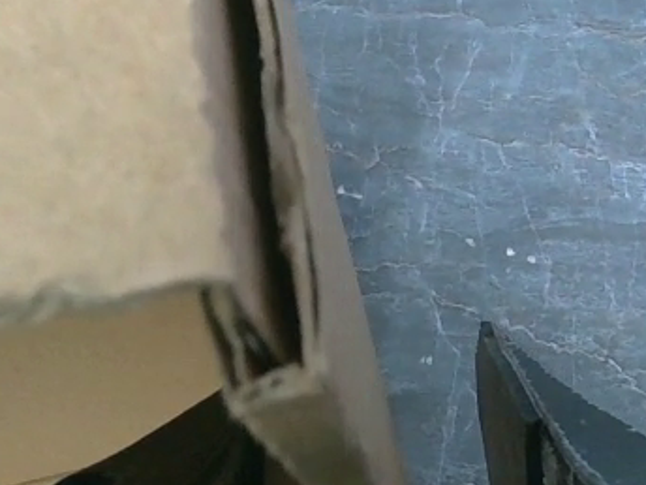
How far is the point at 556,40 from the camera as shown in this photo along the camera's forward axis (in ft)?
0.878

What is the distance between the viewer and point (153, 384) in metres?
0.228

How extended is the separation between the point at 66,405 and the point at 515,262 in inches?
5.72

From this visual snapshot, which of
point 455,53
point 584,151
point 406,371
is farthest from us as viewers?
point 455,53

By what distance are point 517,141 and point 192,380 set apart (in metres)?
0.134

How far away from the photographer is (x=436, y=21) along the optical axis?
279 millimetres

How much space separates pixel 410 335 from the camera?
226 millimetres

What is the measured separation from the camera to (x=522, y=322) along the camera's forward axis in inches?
8.76

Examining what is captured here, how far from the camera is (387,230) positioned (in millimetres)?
243

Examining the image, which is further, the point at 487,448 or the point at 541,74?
the point at 541,74

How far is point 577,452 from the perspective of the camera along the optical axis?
0.081 m

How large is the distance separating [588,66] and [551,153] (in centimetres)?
4.1

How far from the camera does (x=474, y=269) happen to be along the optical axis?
0.233 meters

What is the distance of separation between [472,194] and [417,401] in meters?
0.073

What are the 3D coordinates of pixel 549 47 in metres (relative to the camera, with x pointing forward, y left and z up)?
(0.267, -0.084, 0.073)

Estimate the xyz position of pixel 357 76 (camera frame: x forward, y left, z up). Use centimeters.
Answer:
(27.2, -1.3, 6.1)

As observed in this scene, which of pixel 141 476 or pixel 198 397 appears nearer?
pixel 141 476

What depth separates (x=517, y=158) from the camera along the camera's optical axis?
0.814 ft

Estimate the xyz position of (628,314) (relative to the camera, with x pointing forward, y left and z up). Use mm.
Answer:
(219, -95, -22)

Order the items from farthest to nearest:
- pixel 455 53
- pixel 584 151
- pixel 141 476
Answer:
pixel 455 53, pixel 584 151, pixel 141 476

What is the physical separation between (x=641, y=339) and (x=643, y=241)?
1.32 inches

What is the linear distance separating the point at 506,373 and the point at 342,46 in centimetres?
19.2

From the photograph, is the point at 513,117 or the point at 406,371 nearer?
the point at 406,371
